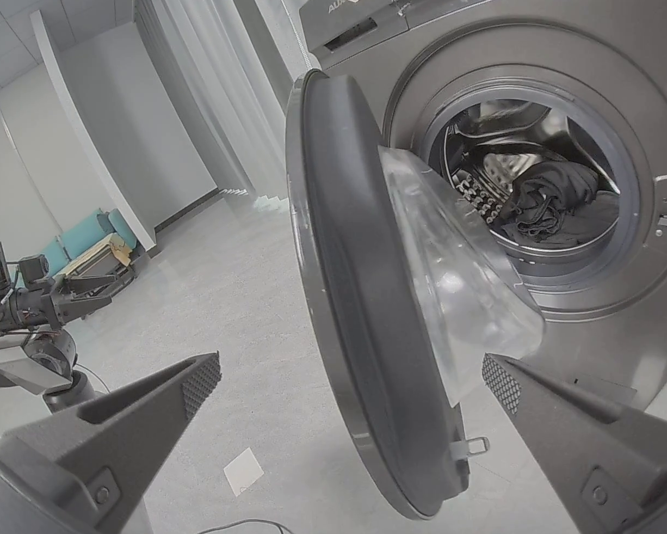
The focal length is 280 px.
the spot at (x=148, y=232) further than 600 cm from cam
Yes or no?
No.
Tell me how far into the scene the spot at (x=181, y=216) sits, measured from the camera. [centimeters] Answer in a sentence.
From the lens, the spot at (x=181, y=216) is about 349.8 cm away.
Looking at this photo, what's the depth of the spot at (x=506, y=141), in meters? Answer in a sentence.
The camera sees the spot at (x=506, y=141) at a depth of 0.521 m.
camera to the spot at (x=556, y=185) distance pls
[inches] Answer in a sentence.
The spot at (x=556, y=185) lies at roughly 14.7 in from the camera.
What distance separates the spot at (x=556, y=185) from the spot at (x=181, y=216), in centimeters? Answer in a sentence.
A string stretched from the spot at (x=556, y=185) to the spot at (x=181, y=216) would measure 397.8 cm.
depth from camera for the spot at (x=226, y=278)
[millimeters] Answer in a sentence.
The spot at (x=226, y=278) has a depth from the camera of 1631 mm.
